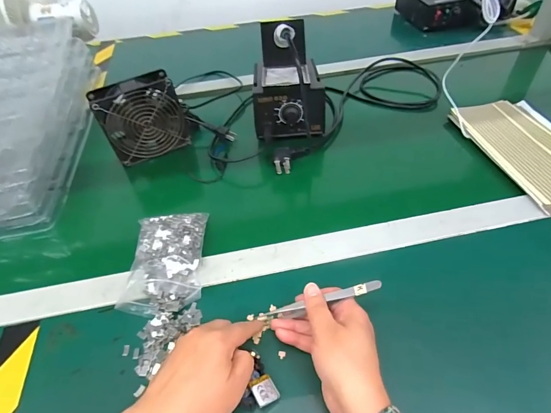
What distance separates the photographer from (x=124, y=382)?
0.337 metres

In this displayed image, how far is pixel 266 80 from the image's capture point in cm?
52.1

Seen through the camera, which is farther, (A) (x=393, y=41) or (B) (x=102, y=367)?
(A) (x=393, y=41)

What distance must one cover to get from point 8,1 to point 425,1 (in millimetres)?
1115

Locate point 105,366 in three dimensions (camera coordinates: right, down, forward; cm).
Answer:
(-17.1, 16.1, 34.5)

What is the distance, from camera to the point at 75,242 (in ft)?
1.810

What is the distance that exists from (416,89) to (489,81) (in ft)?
1.013

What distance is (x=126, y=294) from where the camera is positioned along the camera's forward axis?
394 mm

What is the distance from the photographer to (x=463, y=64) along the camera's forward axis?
2.540ft

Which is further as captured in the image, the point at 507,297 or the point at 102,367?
the point at 507,297

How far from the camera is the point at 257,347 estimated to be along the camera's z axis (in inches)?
13.85

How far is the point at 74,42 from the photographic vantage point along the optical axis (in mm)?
709

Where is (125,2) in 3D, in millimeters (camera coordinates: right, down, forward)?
(-772, -1050, 1769)

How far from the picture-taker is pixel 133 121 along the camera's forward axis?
1.744 feet

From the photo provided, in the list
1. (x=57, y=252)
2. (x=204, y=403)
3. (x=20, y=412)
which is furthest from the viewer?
(x=57, y=252)

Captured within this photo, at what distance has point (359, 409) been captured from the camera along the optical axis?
25.1 cm

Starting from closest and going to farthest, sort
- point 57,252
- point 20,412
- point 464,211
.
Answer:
point 20,412, point 464,211, point 57,252

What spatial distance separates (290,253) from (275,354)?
0.121 m

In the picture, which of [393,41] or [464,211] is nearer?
[464,211]

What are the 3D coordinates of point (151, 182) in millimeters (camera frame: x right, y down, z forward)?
(-220, -43, 609)

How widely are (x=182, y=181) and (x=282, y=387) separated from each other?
1.392 ft

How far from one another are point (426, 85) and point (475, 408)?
567mm

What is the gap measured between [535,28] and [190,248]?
3.021 ft
